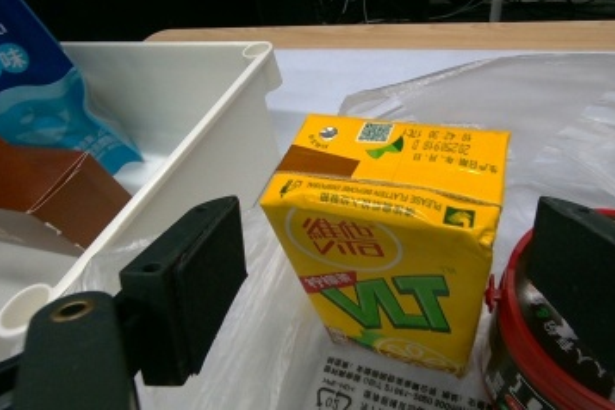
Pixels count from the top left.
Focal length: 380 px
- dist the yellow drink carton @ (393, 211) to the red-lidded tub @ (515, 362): 6.3 cm
